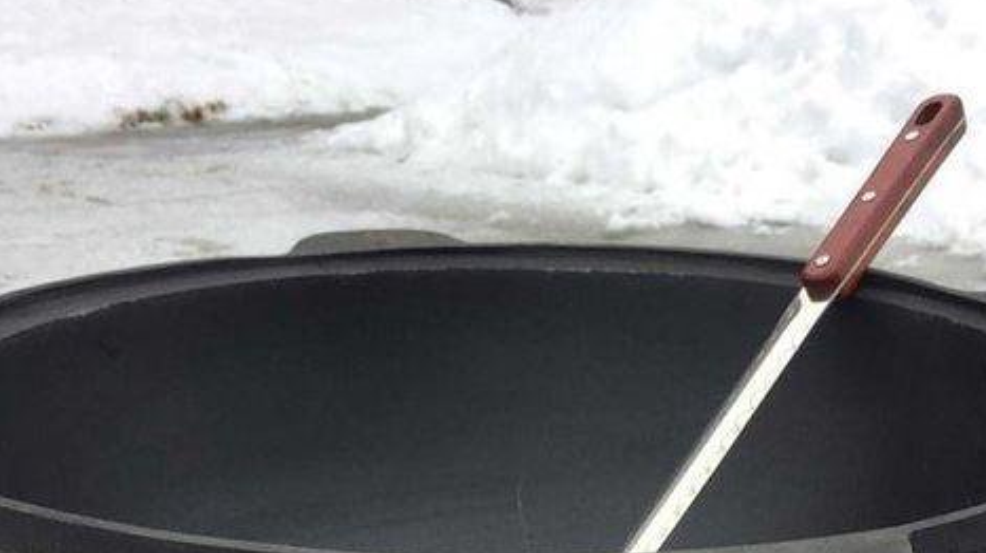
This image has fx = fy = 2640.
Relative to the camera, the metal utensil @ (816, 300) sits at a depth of 104.8 cm.
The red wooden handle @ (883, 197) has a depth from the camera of 101.7 cm.
